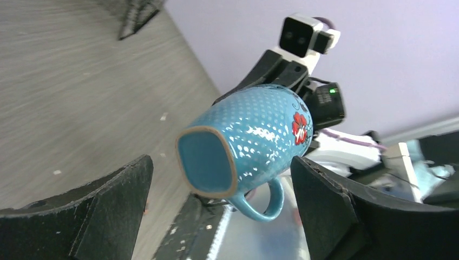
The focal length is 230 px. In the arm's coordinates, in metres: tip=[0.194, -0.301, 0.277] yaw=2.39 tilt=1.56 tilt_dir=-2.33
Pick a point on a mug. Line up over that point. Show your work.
Mug: at (249, 141)
Spot straight below the gripper: (47, 232)
Gap right in the image ≈ 0.002 m
Gap up in the image ≈ 0.007 m
Image right, in the arm's axes = (cos(yaw), sin(yaw)) = (cos(2.39), sin(2.39)) = (-0.731, 0.683)
Image up, in the arm's axes = (-sin(yaw), cos(yaw)) = (-0.683, -0.731)
Move = gap right · image right + gap up · image up = 0.002 · (-0.731, 0.683) + 0.007 · (-0.683, -0.731) = (-0.006, -0.004) m
Target = tip + move = (0.194, -0.301) + (-0.006, -0.004) = (0.188, -0.305) m
Length of the move = √((-0.006)² + (-0.004)²) = 0.007 m
Lined up before the move (within 0.02 m)? 0.007 < 0.02, so yes
